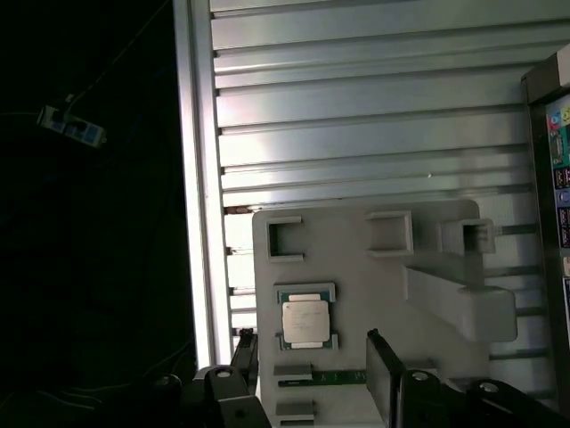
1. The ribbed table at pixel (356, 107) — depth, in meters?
0.35 meters.
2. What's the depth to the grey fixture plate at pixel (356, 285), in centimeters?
34 centimeters.
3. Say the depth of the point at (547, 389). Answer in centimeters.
33 centimeters.
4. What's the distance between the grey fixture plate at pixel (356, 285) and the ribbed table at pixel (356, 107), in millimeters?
174 millimeters.
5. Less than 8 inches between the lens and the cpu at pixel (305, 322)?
No.
